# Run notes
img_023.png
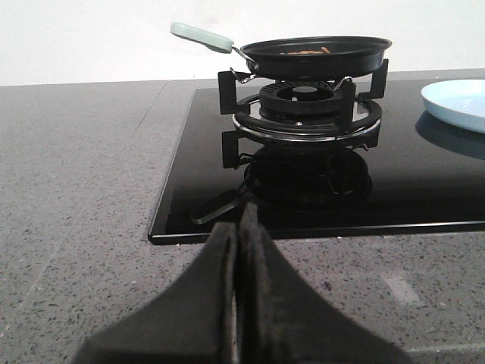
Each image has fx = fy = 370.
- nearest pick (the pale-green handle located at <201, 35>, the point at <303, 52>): the pale-green handle located at <201, 35>
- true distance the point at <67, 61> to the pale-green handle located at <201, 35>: 440mm
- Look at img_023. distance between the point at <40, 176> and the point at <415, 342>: 327mm
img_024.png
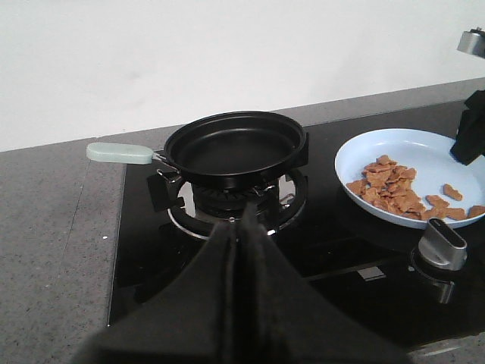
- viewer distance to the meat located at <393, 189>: 437mm
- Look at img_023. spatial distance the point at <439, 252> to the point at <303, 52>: 335mm
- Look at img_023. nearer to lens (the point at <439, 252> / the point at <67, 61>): the point at <439, 252>
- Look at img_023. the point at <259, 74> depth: 395mm
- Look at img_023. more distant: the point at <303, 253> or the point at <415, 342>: the point at <303, 253>
